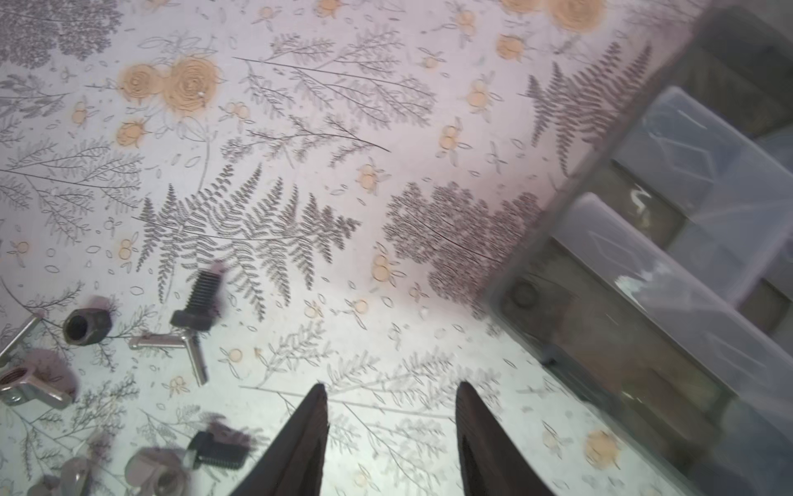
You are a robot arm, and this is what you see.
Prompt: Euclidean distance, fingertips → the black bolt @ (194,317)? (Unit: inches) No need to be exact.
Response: 6 inches away.

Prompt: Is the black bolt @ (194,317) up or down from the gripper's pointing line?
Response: The gripper should go down.

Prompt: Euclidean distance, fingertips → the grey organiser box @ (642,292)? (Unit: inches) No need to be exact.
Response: 6 inches away.

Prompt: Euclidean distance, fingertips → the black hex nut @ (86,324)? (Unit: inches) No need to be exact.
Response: 9 inches away.

